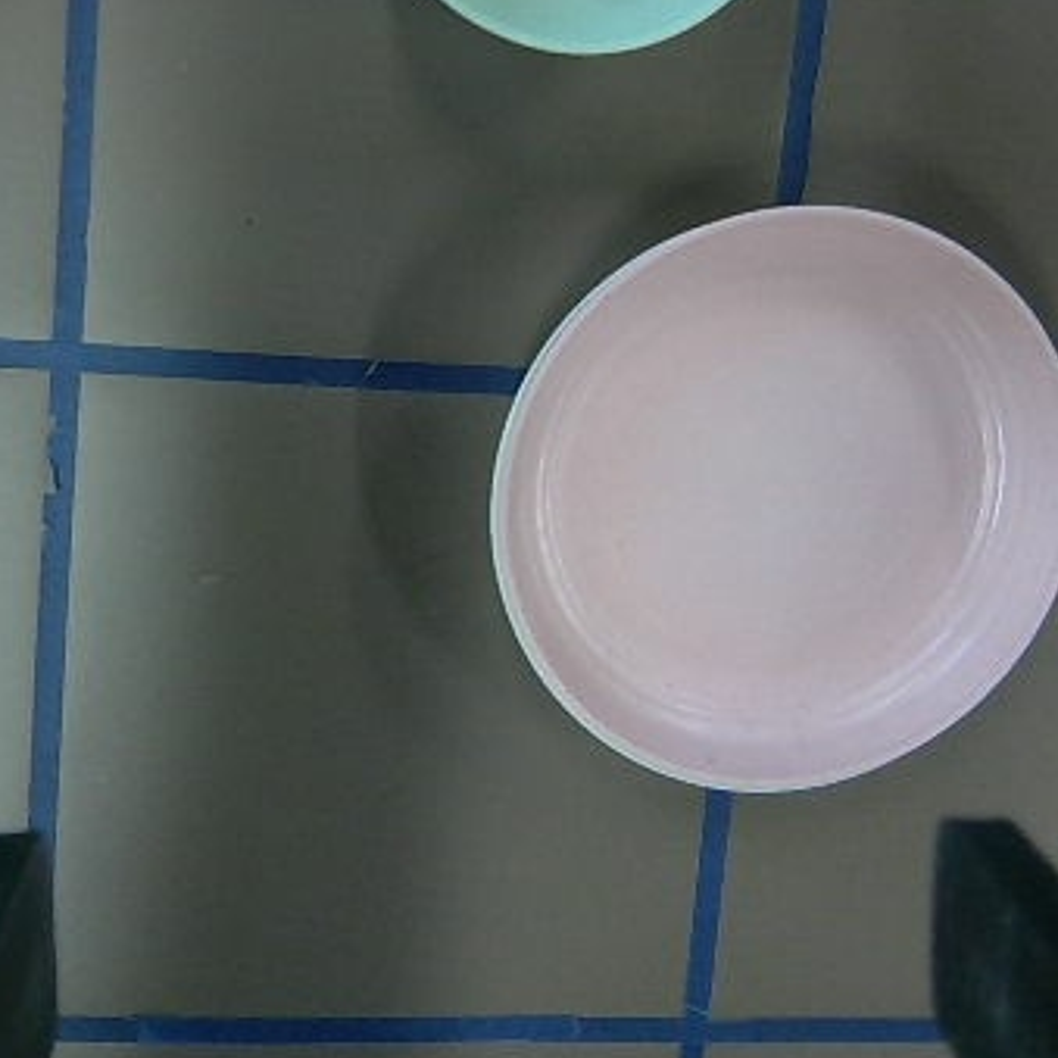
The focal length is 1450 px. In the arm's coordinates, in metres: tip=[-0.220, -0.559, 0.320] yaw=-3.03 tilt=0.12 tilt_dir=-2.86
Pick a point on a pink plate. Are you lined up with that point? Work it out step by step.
Pink plate: at (788, 475)
Where the gripper would land: (298, 420)
Error right in the picture ~ 0.169 m
Error up in the picture ~ -0.025 m
Picture right, in the arm's axes = (cos(yaw), sin(yaw)) = (cos(-3.03), sin(-3.03)) = (-0.994, -0.111)
Picture up, in the arm's axes = (-sin(yaw), cos(yaw)) = (0.111, -0.994)
Move = error right * picture right + error up * picture up = 0.169 * (-0.994, -0.111) + (-0.025) * (0.111, -0.994) = (-0.171, 0.006) m
Target = tip + move = (-0.220, -0.559) + (-0.171, 0.006) = (-0.391, -0.553) m
Distance to move = sqrt((-0.171)**2 + 0.006**2) = 0.171 m
Lined up (within 0.02 m)? 0.171 >= 0.02, so no
